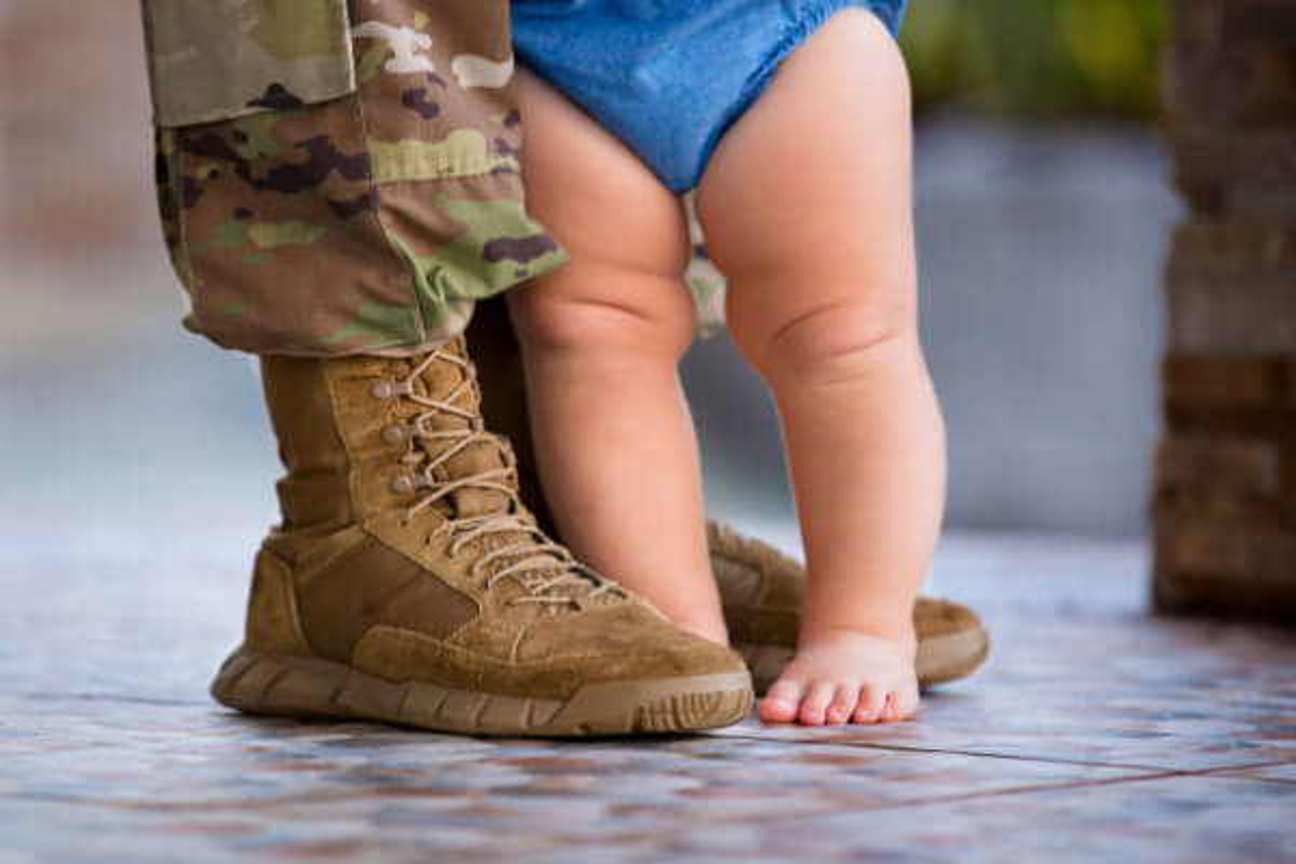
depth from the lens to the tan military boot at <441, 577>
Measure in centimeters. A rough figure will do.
roughly 155 cm
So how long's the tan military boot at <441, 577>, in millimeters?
roughly 315 mm
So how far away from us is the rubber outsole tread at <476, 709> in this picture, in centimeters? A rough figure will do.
roughly 149 cm
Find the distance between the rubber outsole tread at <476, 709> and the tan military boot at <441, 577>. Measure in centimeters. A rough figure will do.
roughly 9 cm
